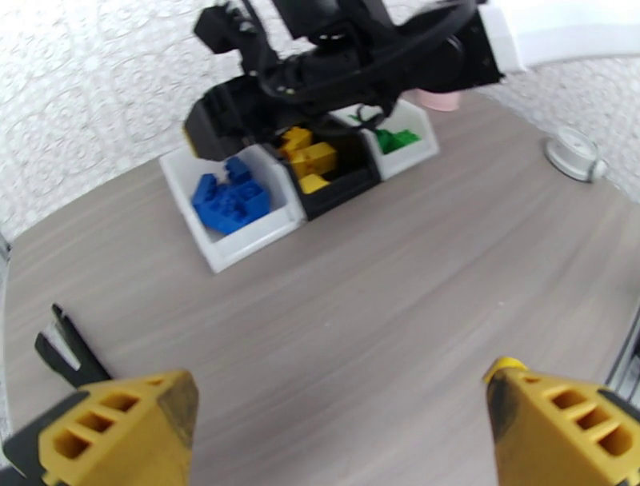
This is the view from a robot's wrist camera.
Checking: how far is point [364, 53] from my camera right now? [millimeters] It's 199 mm away.
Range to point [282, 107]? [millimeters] 256 mm.
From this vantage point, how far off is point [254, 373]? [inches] I'd estimate 11.5 in.
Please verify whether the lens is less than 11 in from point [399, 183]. No
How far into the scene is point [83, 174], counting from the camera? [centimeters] It's about 47.6 cm away.
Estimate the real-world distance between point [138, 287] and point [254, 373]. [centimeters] Roughly 18.7 cm.
